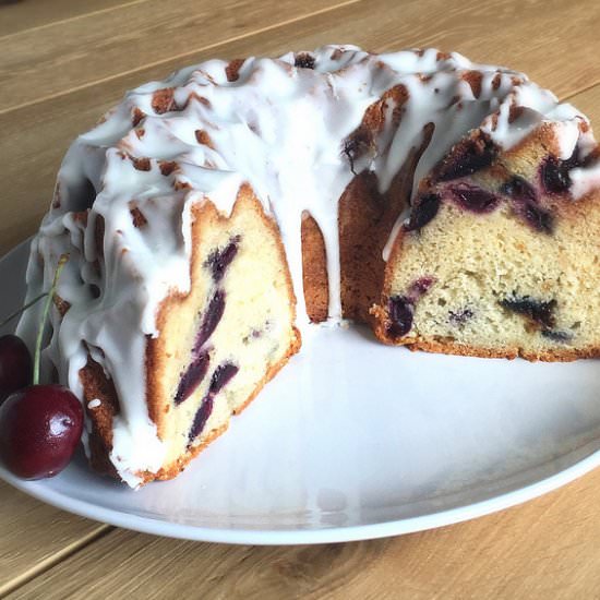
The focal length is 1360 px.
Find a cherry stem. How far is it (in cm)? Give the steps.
Position in the image: (46, 315)
Edges: (34, 384), (61, 254)
Size in pixels = sqrt((61 - 34)^2 + (384 - 254)^2) = 133 px
Physical size: about 3.8 cm
Distance from the camera = focal length * physical size / size in pixels = 1360 * 3.8 / 133 = 38.9 cm
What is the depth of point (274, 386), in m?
0.433
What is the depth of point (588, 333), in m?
0.438
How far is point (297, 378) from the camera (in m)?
0.435
